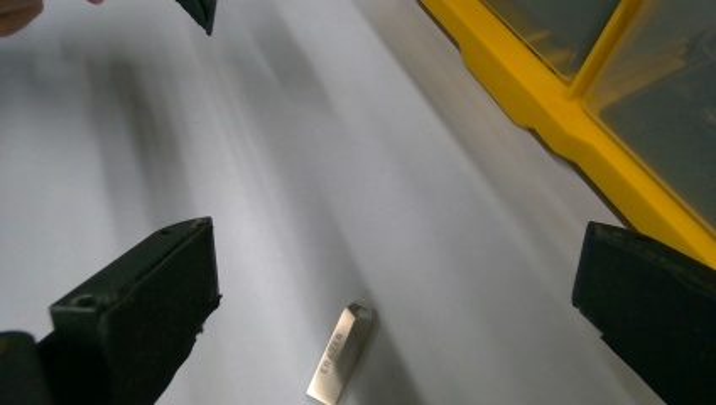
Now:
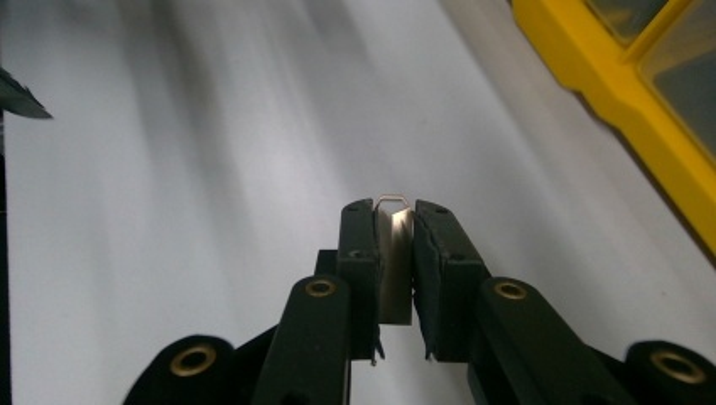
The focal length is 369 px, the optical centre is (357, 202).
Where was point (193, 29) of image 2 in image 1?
[155, 94]
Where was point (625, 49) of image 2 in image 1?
[569, 86]
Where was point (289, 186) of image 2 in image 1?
[248, 244]
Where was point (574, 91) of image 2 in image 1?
[528, 129]
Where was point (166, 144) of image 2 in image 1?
[123, 209]
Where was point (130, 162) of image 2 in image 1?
[86, 230]
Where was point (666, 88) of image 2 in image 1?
[612, 121]
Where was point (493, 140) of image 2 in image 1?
[454, 183]
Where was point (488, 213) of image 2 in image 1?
[453, 258]
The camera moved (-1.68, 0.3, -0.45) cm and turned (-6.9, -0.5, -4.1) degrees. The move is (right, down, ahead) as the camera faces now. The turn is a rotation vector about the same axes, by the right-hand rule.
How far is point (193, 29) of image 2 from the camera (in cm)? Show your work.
Match in image 1: (155, 94)
Lens distortion: small
With the camera's turn undone = (155, 94) rotated by (6.9, 0.5, 4.1) degrees = (160, 29)
Disparity in x = 160 - 193 = -33 px
Pixels from centre = 160 - 357 = -197 px
Depth = (focal length * move right - pixels from centre * move ahead) / disparity = (369 * (-1.68) - (-197) * (-0.45)) / (-33) = (-619.92 - 88.65) / (-33) = -708.57 / (-33) = 21.5 cm
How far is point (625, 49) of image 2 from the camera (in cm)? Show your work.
Match in image 1: (569, 86)
Lens distortion: small
With the camera's turn undone = (569, 86) rotated by (6.9, 0.5, 4.1) degrees = (593, 51)
Disparity in x = 593 - 625 = -32 px
Pixels from centre = 593 - 357 = 236 px
Depth = (focal length * move right - pixels from centre * move ahead) / disparity = (369 * (-1.68) - 236 * (-0.45)) / (-32) = (-619.92 - (-106.2)) / (-32) = -513.72 / (-32) = 16.1 cm
